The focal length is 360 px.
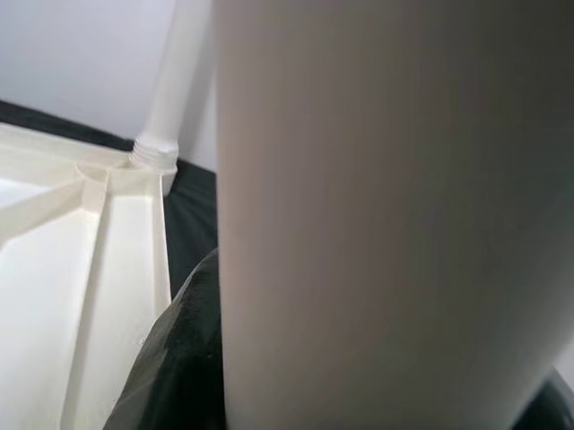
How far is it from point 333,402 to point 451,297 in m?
0.027

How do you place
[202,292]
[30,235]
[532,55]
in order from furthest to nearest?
[30,235], [202,292], [532,55]

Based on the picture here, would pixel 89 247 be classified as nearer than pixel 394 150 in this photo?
No

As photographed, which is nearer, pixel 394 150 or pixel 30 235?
pixel 394 150

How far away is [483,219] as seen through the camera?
0.052 meters

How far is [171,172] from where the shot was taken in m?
0.470

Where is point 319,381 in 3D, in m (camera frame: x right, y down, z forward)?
(0.005, 0.030, 0.062)

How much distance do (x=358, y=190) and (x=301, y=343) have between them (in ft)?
0.092

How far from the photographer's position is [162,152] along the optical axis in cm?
45.6

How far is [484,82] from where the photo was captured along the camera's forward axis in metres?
0.046

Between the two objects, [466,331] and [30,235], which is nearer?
[466,331]

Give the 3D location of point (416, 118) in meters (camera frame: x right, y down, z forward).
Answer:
(0.017, -0.012, 0.047)

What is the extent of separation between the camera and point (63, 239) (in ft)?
1.156

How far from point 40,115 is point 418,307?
0.585 meters

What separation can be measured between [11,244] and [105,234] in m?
0.082

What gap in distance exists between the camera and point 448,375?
61 mm

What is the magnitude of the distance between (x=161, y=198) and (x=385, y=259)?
1.459 feet

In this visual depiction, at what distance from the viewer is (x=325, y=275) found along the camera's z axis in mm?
56

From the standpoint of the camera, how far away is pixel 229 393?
0.217 ft

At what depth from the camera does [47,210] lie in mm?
367

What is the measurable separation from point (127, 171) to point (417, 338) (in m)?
0.441

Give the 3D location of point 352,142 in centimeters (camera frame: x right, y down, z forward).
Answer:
(0.8, -0.9, 4.9)

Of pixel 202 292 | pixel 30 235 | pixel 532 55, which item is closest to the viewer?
pixel 532 55
